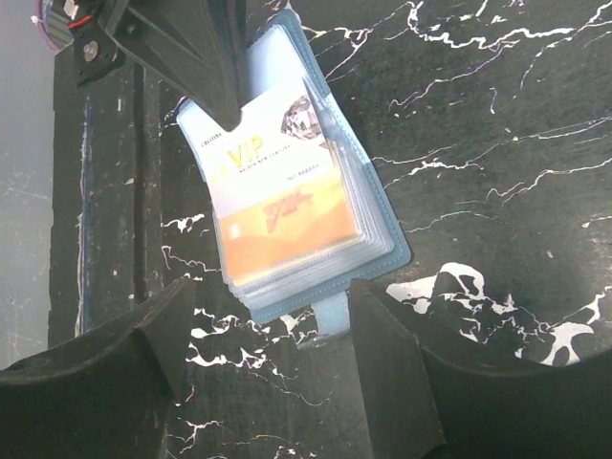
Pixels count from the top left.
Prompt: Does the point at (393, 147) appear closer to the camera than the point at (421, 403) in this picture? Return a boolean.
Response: False

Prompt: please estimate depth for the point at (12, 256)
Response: 17 in.

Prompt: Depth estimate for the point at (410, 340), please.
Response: 3 in.

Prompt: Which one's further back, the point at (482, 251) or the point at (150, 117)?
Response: The point at (150, 117).

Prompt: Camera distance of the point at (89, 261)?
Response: 14 in.

